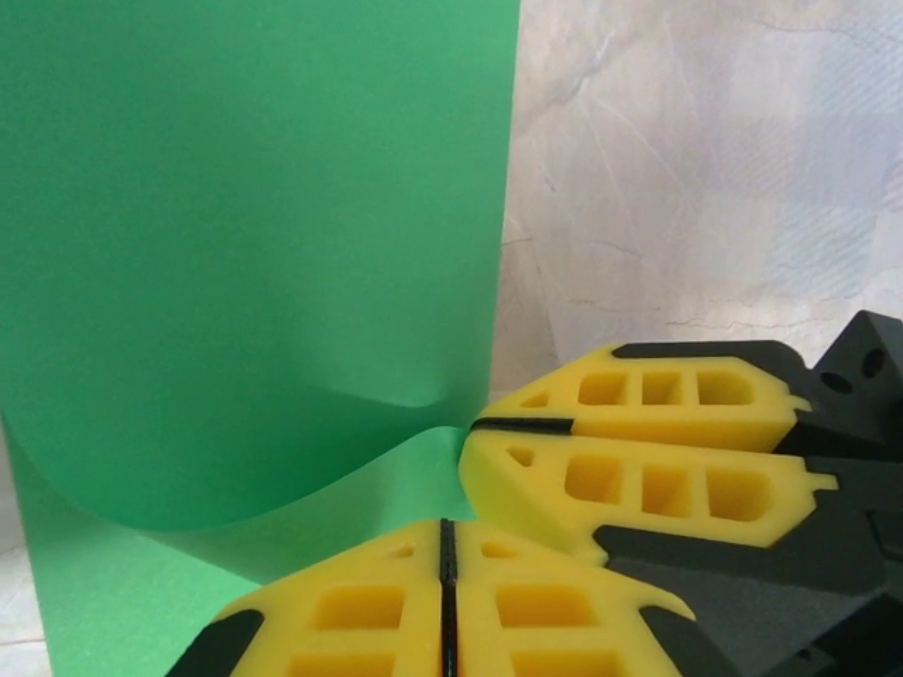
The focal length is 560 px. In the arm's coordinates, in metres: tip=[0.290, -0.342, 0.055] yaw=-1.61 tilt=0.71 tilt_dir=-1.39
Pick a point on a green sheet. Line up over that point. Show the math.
Green sheet: pixel (251, 189)
Spot straight below the gripper: (345, 471)
Error right in the picture ≈ -0.013 m
Error up in the picture ≈ 0.059 m
Picture right, in the arm's axes = (cos(yaw), sin(yaw)) = (cos(-1.61), sin(-1.61)) = (-0.039, -0.999)
Picture up, in the arm's axes = (-sin(yaw), cos(yaw)) = (0.999, -0.039)
Move = error right × picture right + error up × picture up = -0.013 × (-0.039, -0.999) + 0.059 × (0.999, -0.039) = (0.059, 0.011) m
Target = tip + move = (0.290, -0.342) + (0.059, 0.011) = (0.349, -0.331) m
Distance to move = √(0.059² + 0.011²) = 0.060 m
Lined up before the move (within 0.02 m)? 0.060 ≥ 0.02, so no
